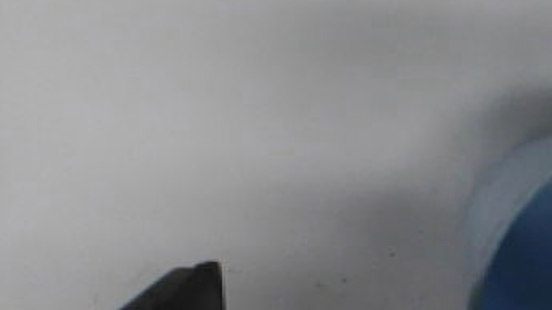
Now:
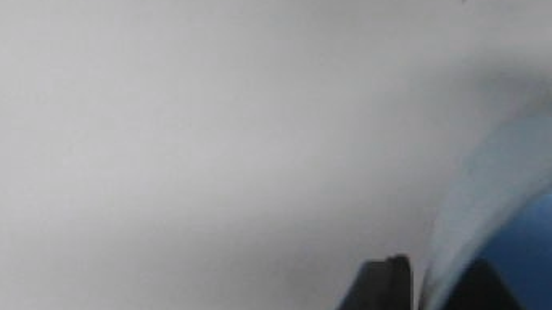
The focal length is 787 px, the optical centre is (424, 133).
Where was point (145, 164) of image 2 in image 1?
[219, 88]
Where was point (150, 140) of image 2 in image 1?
[225, 65]
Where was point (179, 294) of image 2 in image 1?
[242, 220]
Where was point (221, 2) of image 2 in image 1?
out of view
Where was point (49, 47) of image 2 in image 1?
out of view
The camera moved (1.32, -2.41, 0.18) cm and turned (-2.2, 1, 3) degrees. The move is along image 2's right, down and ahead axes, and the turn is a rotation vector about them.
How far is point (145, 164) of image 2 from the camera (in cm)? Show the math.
Match in image 1: (219, 88)
Lens distortion: small
With the camera's turn undone = (219, 88) rotated by (2.2, -1, -3) degrees = (201, 69)
Shift in y = 69 − 164 = -95 px
Pixels from centre = 69 − 133 = -64 px
Depth = (focal length × move down − pixels from centre × move ahead) ÷ shift = (787 × (-2.41) − (-64) × 0.18) ÷ (-95) = (-1896.67 − (-11.52)) ÷ (-95) = -1885.15 ÷ (-95) = 19.8 cm
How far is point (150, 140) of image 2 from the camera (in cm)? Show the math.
Match in image 1: (225, 65)
Lens distortion: small
With the camera's turn undone = (225, 65) rotated by (2.2, -1, -3) degrees = (205, 45)
Shift in y = 45 − 140 = -95 px
Pixels from centre = 45 − 133 = -88 px
Depth = (focal length × move down − pixels from centre × move ahead) ÷ shift = (787 × (-2.41) − (-88) × 0.18) ÷ (-95) = (-1896.67 − (-15.84)) ÷ (-95) = -1880.83 ÷ (-95) = 19.8 cm
